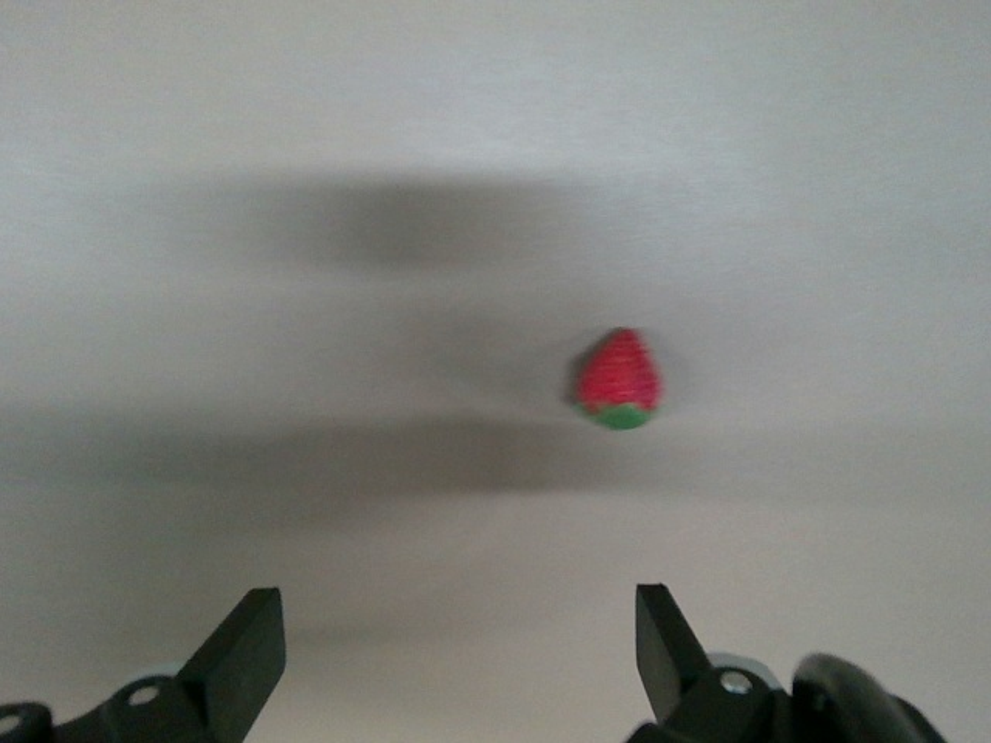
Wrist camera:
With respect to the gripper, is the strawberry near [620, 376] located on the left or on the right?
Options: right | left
right
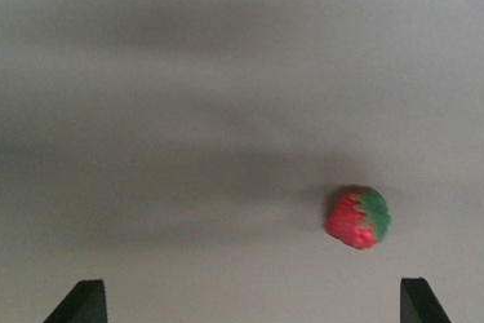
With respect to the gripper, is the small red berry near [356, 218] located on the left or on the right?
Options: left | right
right
